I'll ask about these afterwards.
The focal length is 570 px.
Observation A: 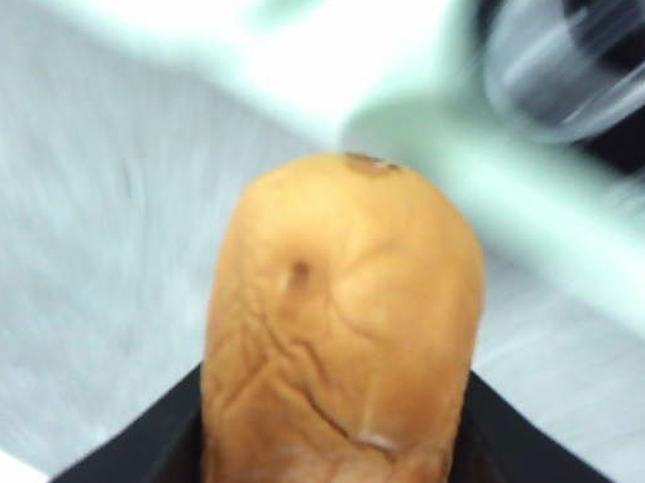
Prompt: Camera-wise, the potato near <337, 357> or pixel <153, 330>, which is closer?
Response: Should be the potato near <337, 357>.

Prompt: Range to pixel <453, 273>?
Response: Its depth is about 8.9 centimeters.

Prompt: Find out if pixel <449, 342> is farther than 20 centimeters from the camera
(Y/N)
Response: N

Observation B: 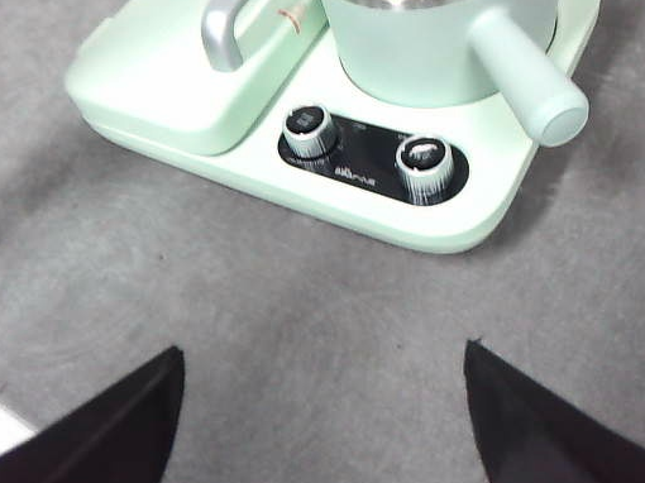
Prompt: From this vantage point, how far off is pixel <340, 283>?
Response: Roughly 38.9 centimeters.

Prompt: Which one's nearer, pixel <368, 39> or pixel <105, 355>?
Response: It looks like pixel <368, 39> is nearer.

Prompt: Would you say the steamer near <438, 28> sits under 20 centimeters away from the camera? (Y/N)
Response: N

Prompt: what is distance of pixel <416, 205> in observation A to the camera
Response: It's 9.2 centimeters away.

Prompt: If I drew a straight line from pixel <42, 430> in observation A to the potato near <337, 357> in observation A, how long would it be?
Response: It comes to 21.6 centimeters.

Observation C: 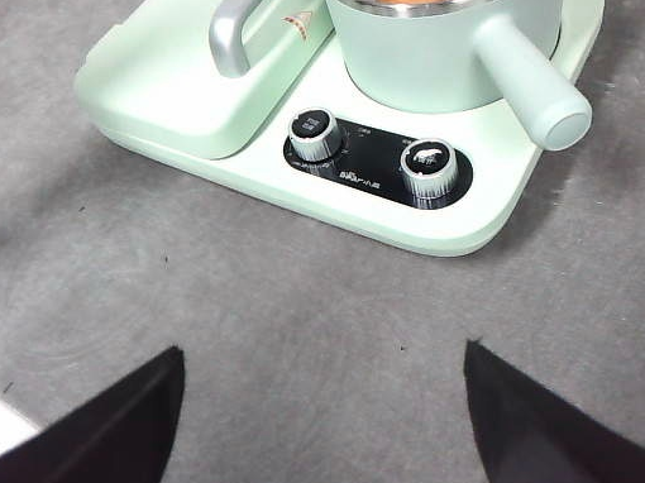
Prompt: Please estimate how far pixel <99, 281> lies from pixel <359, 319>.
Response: About 21.3 centimeters.

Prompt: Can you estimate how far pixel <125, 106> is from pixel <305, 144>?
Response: About 14.7 centimeters, straight-line.

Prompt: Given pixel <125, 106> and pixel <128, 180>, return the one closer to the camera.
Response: Pixel <125, 106> is the nearer one.

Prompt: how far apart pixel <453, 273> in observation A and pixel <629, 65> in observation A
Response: They're about 6.1 centimeters apart.

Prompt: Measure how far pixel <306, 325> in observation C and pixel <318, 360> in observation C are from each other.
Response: About 2.7 centimeters apart.

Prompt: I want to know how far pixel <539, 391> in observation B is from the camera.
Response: Looks like 9.9 centimeters.

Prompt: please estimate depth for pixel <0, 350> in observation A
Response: 24.1 centimeters, roughly.

